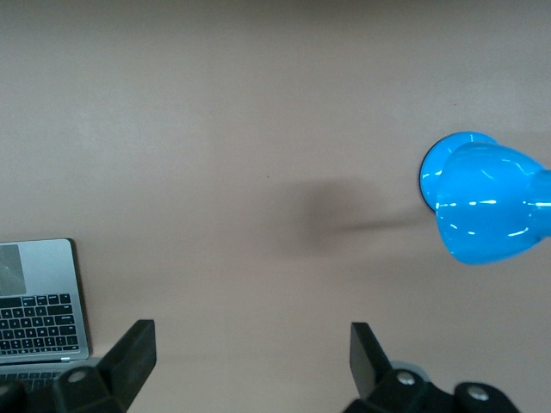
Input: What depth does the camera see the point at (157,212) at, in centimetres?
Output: 53.1 centimetres
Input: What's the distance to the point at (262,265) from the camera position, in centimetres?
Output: 54.3 centimetres
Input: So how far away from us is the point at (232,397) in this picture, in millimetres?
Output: 577 millimetres
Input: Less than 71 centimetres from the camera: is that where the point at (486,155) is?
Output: Yes
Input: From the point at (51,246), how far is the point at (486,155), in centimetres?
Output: 61.0 centimetres
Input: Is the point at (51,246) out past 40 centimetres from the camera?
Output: Yes
